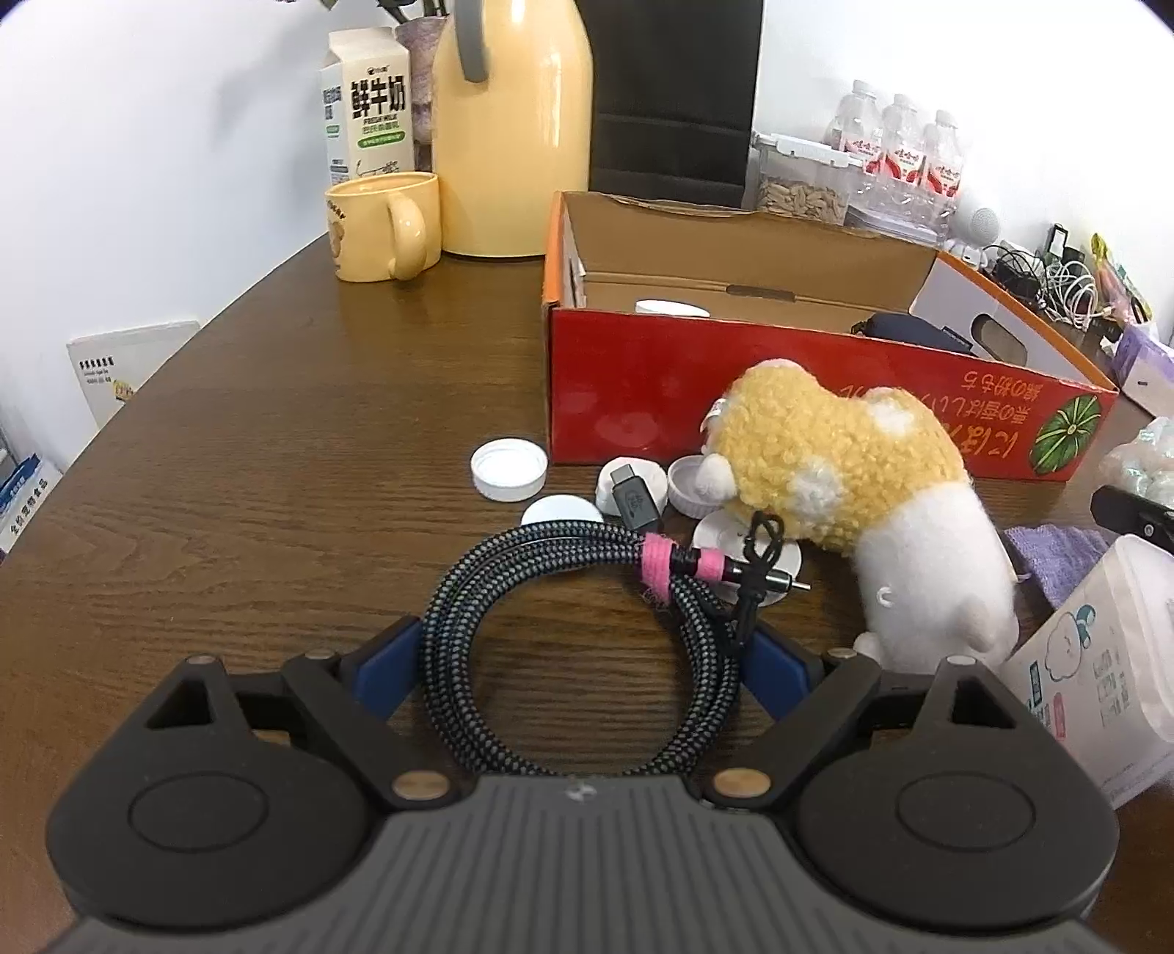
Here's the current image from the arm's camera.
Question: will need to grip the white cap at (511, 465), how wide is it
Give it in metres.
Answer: 0.029 m

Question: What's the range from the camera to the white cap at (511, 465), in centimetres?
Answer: 21.3 cm

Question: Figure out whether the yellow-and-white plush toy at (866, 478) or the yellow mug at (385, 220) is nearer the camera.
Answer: the yellow-and-white plush toy

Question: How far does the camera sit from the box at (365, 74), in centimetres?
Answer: 37.5 cm

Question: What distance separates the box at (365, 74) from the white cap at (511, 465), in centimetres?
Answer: 45.1 cm

